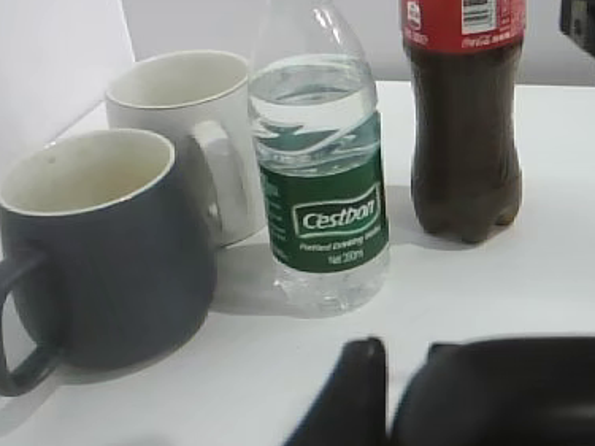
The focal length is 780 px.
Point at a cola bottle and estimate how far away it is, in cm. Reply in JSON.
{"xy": [464, 103], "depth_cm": 39.3}
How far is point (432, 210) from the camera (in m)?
0.426
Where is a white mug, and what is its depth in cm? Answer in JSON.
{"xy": [188, 126], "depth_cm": 40.6}
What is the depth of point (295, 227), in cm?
36.0
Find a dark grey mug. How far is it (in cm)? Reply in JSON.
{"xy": [92, 253], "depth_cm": 32.7}
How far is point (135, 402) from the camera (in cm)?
34.2
